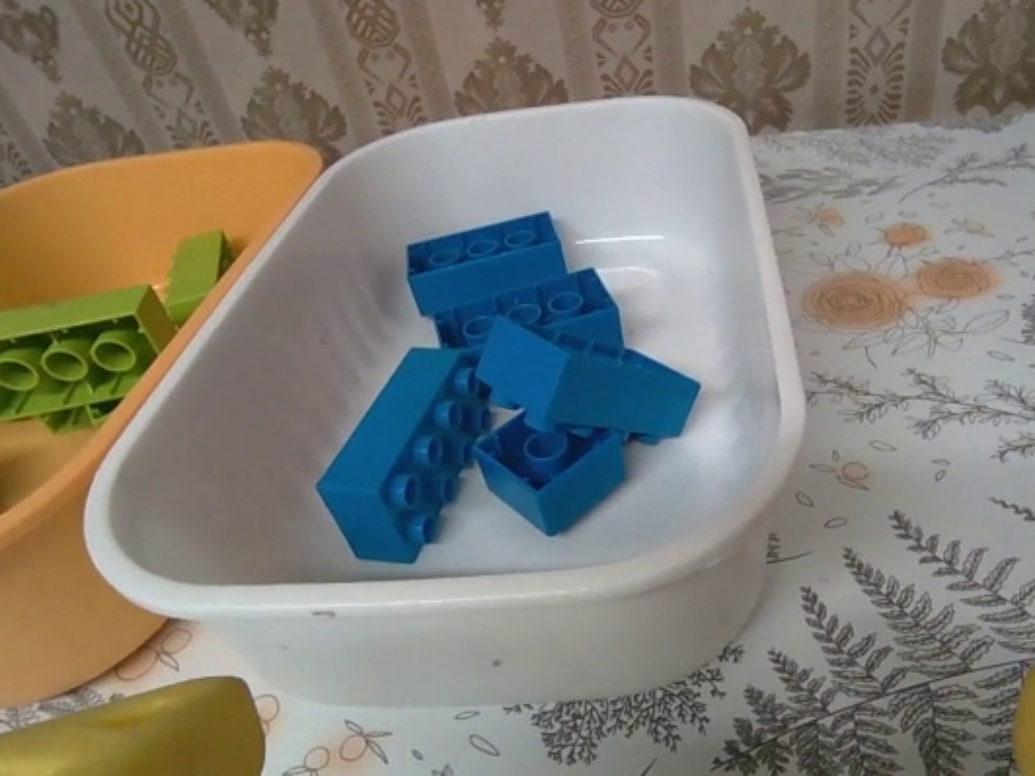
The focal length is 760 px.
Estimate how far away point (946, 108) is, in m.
0.44
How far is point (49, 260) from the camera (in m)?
0.34
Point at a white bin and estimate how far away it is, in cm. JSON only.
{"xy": [644, 576], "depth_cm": 13.6}
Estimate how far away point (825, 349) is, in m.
0.28
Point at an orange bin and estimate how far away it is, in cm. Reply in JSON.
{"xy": [78, 576], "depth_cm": 18.6}
